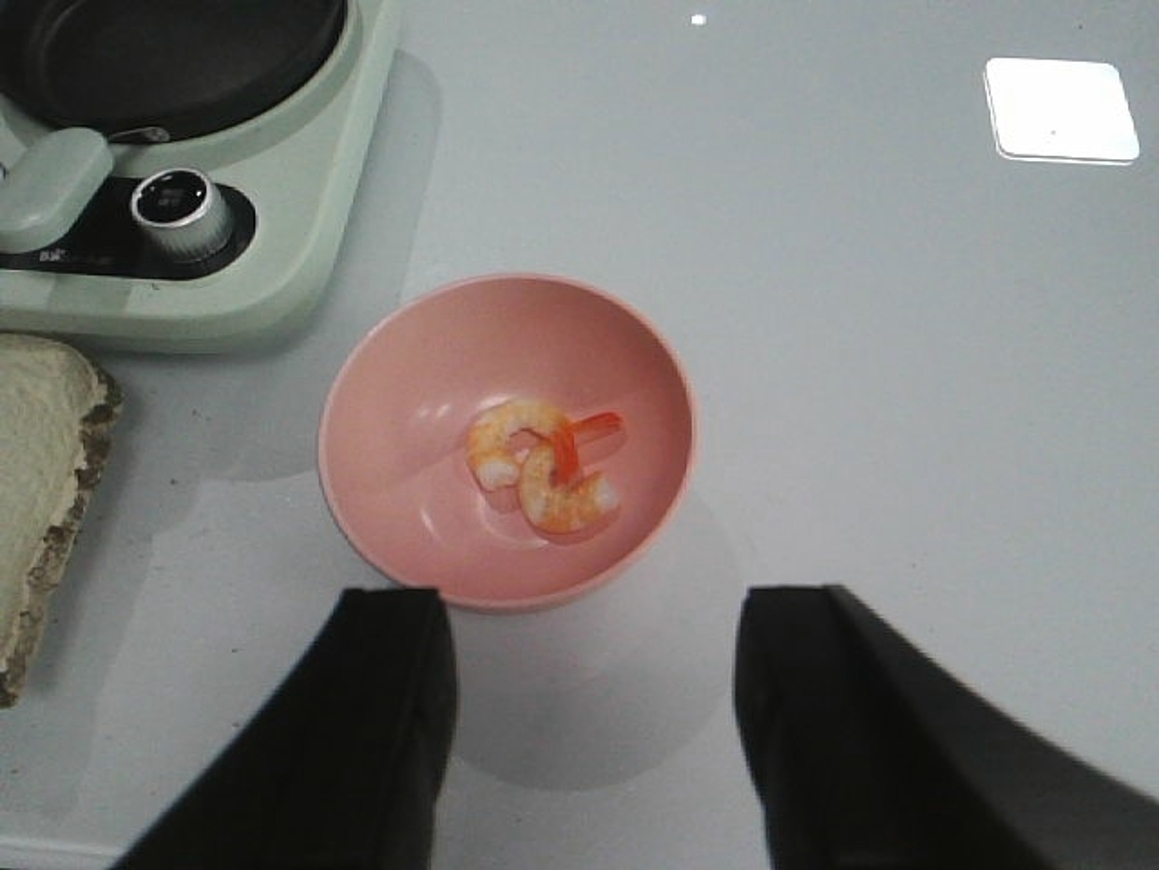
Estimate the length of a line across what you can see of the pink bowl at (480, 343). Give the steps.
Actual size ≈ 13.4 cm
Opposite edges: (319, 442), (694, 442)
Apparent size = 694 - 319 = 375 px
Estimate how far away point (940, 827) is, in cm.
7.2
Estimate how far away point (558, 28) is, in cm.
51.2
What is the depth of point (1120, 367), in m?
0.39
